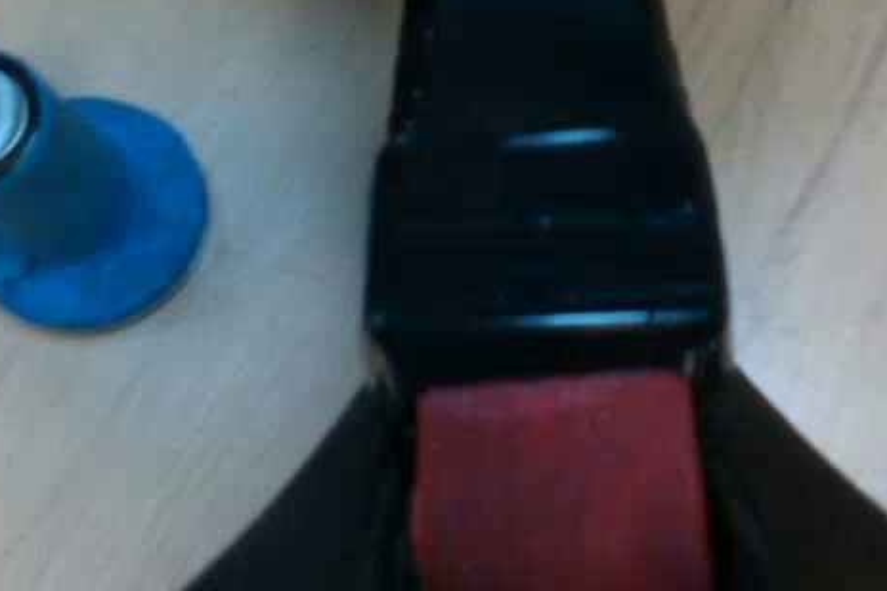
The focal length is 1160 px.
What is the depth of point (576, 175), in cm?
9.2
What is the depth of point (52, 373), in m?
0.25
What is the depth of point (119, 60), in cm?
26.8
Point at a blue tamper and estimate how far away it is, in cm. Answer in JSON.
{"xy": [83, 199], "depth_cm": 21.8}
